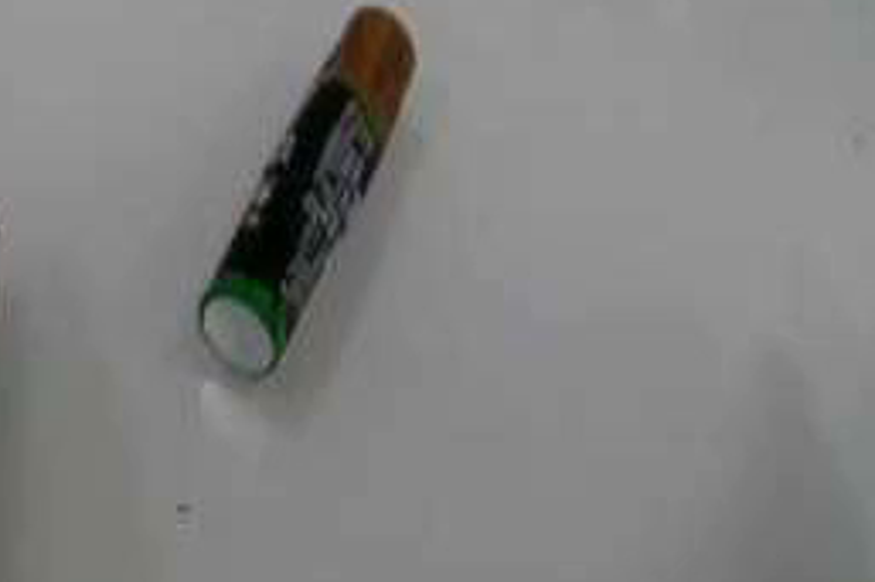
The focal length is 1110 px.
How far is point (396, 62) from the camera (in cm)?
13.0
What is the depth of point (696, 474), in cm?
10.8
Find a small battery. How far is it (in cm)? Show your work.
Pixel: (314, 182)
Edges: (222, 363), (397, 21)
Apparent span = √((397 − 222)² + (363 − 21)²) = 384 px
Actual span ≈ 4.1 cm
Distance from the camera = focal length × actual span ÷ apparent span = 1110 × 4.1 ÷ 384 = 11.9 cm
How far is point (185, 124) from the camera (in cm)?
12.7
